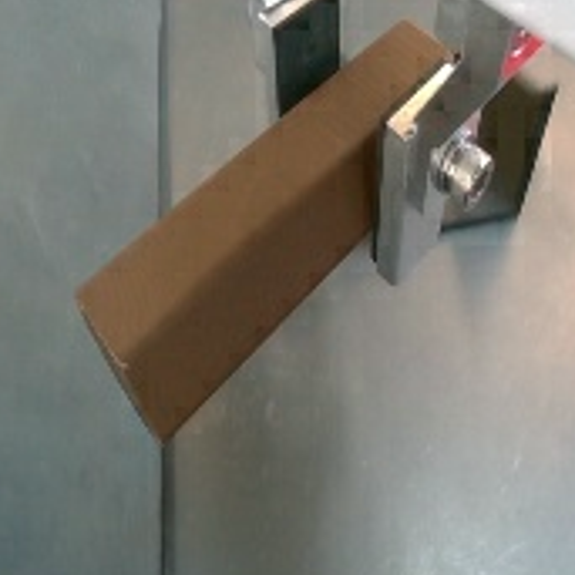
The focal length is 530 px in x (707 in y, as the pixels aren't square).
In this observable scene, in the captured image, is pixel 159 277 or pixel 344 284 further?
pixel 344 284

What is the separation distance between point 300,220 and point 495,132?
256 mm

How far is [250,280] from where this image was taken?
113 millimetres

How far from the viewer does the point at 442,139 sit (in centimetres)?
10.6

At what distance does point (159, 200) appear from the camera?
0.36 metres

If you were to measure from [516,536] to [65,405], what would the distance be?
20.9 centimetres

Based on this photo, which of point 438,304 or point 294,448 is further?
point 438,304

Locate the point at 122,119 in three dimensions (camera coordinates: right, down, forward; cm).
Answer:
(-10.6, -8.2, 35.0)

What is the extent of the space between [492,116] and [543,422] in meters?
0.15

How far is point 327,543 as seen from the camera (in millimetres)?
241

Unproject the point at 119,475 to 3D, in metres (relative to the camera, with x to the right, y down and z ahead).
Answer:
(-0.075, 0.063, 0.239)

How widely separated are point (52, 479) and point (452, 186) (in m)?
0.19

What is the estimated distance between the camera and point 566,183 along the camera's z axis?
0.34 meters

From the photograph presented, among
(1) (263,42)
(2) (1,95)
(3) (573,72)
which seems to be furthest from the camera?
(3) (573,72)

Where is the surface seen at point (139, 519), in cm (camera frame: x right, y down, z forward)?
(-6.5, 7.8, 23.7)

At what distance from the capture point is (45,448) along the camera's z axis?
22.2 centimetres

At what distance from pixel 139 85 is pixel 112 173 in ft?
0.26

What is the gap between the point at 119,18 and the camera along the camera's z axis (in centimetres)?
40.0

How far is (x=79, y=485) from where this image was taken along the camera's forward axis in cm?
22.5

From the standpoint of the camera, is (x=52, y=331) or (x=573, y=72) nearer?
(x=52, y=331)

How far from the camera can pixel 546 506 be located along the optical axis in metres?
0.24

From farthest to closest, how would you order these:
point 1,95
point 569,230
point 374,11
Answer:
point 374,11 → point 569,230 → point 1,95

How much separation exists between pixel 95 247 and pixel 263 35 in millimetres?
186
